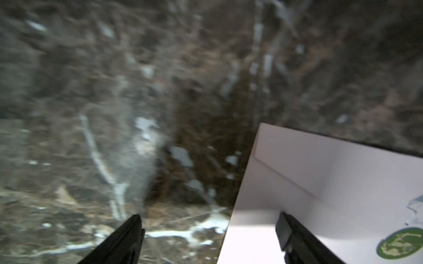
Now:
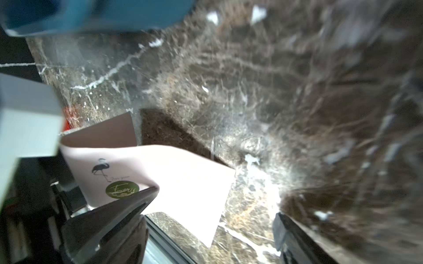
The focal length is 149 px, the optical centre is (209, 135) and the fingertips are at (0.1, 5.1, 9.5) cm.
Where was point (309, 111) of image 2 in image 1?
[192, 35]
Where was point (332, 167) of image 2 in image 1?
[229, 101]
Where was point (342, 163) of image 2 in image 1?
[235, 91]
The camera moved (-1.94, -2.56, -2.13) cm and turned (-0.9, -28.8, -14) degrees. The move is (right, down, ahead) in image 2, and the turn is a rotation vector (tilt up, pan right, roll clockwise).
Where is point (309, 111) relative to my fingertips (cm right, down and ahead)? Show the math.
Same point in image 1: (192, 35)
Lens distortion: small
With the camera's turn undone = (192, 35) rotated by (0.9, 28.8, 14) degrees = (299, 28)
Parallax in y = 28 - 111 = -83 px
Pixels from centre = 28 - 135 = -107 px
Depth = (focal length * move down - pixels from centre * move ahead) / parallax = (149 * (-2.56) - (-107) * (-2.13)) / (-83) = (-381.44 - 227.91) / (-83) = -609.35 / (-83) = 7.3 cm
Right of the camera = (x - centre x) * depth / focal length = (309 - 209) * 7.3 / 149 = 4.9 cm
Down from the camera = (y - centre y) * depth / focal length = (111 - 135) * 7.3 / 149 = -1.2 cm
From the fingertips = (right, down, depth) - fingertips = (4.9, -1.2, 7.3) - (0.1, 5.1, 9.5) = (4.8, -6.3, -2.2) cm
Would the fingertips close on that exact spot? no
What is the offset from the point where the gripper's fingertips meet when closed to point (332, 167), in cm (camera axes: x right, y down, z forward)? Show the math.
Same point in image 1: (229, 101)
Lens distortion: small
With the camera's turn undone = (229, 101) rotated by (0.9, 28.8, 14) degrees = (330, 108)
Parallax in y = 108 - 167 = -59 px
Pixels from centre = 108 - 135 = -27 px
Depth = (focal length * move down - pixels from centre * move ahead) / parallax = (149 * (-2.56) - (-27) * (-2.13)) / (-59) = (-381.44 - 57.51) / (-59) = -438.95 / (-59) = 7.4 cm
Right of the camera = (x - centre x) * depth / focal length = (332 - 209) * 7.4 / 149 = 6.1 cm
Down from the camera = (y - centre y) * depth / focal length = (167 - 135) * 7.4 / 149 = 1.6 cm
From the fingertips = (right, down, depth) - fingertips = (6.1, 1.6, 7.4) - (0.1, 5.1, 9.5) = (6.0, -3.5, -2.1) cm
Would the fingertips close on that exact spot? no
